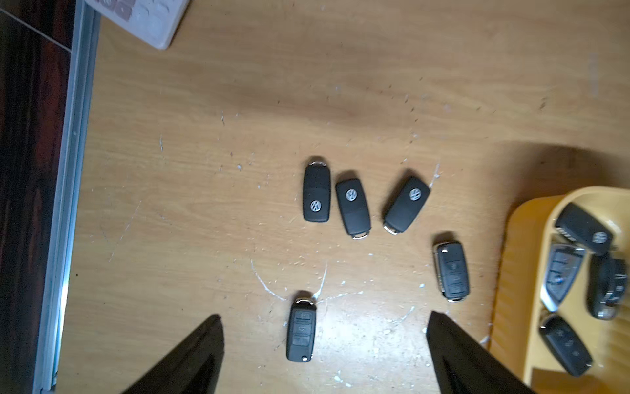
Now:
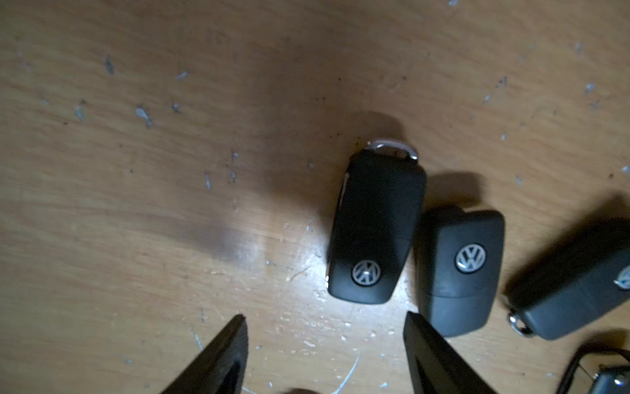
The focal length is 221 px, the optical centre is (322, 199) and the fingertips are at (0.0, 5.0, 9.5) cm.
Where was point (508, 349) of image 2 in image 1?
[397, 250]
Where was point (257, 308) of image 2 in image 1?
[277, 239]
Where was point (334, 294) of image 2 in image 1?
[306, 218]
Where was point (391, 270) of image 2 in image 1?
[325, 203]
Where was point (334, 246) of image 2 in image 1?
[303, 198]
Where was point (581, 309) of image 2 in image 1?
[405, 212]
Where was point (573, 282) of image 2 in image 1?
[396, 201]
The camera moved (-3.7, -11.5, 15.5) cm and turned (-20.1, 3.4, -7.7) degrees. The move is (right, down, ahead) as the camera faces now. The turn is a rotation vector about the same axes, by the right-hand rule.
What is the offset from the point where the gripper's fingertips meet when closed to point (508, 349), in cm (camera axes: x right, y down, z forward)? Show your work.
In image 1: (397, 250)
Lens distortion: small
Corrected for the turn = (397, 250) rotated by (20.1, -3.4, 7.7) degrees = (379, 180)
Parallax in y = 180 - 349 = -169 px
Pixels from centre = 180 - 199 = -19 px
Depth = (focal length * move down - pixels from centre * move ahead) / parallax = (221 * (-11.5) - (-19) * 15.5) / (-169) = (-2541.5 - (-294.5)) / (-169) = -2247 / (-169) = 13.3 cm
Right of the camera ~ 11.3 cm
Down from the camera ~ 8.5 cm
Offset = (right, down, depth) - fingertips = (11.3, 8.5, 13.3) - (0.0, 5.0, 9.5) = (11.3, 3.5, 3.8) cm
Between the fingers? no
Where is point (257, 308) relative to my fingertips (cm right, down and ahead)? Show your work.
In image 1: (277, 239)
Lens distortion: small
Corrected for the turn = (277, 239) rotated by (20.1, -3.4, 7.7) degrees = (263, 153)
Parallax in y = 153 - 308 = -155 px
Pixels from centre = 153 - 199 = -46 px
Depth = (focal length * move down - pixels from centre * move ahead) / parallax = (221 * (-11.5) - (-46) * 15.5) / (-155) = (-2541.5 - (-713)) / (-155) = -1828.5 / (-155) = 11.8 cm
Right of the camera ~ -3.5 cm
Down from the camera ~ 5.5 cm
Offset = (right, down, depth) - fingertips = (-3.5, 5.5, 11.8) - (0.0, 5.0, 9.5) = (-3.5, 0.5, 2.3) cm
Between the fingers? no
